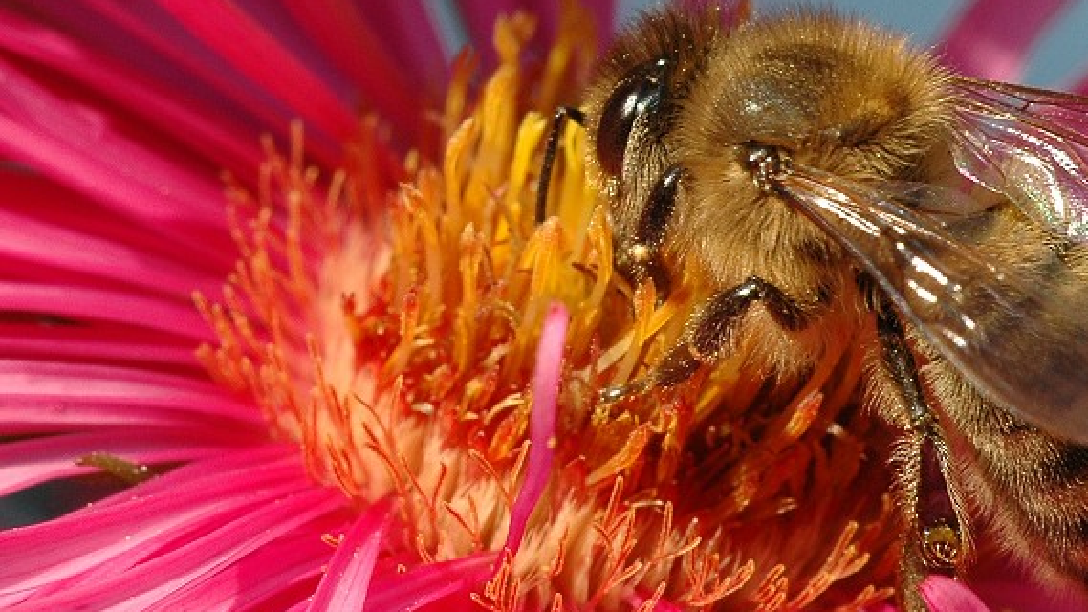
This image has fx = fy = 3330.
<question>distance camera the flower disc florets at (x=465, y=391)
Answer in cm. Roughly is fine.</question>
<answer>5 cm</answer>
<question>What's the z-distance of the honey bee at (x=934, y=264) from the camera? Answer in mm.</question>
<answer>50 mm</answer>
